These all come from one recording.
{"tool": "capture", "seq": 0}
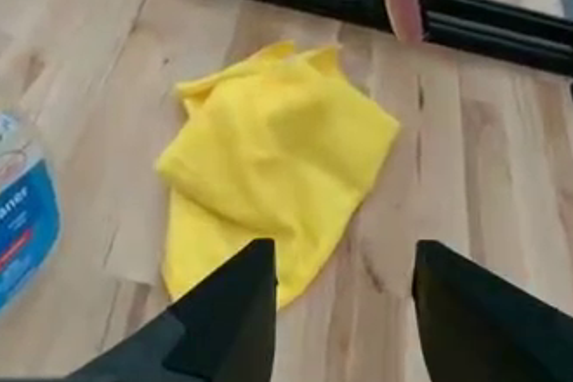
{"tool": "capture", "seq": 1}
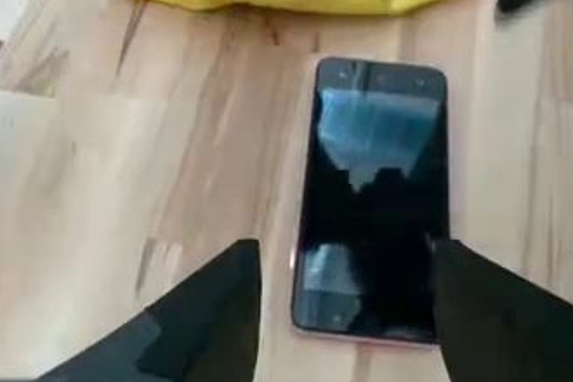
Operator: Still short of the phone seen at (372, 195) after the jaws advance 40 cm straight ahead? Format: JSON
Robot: {"result": false}
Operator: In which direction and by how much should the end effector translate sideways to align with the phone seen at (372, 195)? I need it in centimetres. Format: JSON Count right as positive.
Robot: {"right_cm": 2.6}
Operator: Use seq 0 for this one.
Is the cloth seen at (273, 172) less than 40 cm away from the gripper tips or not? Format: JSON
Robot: {"result": true}
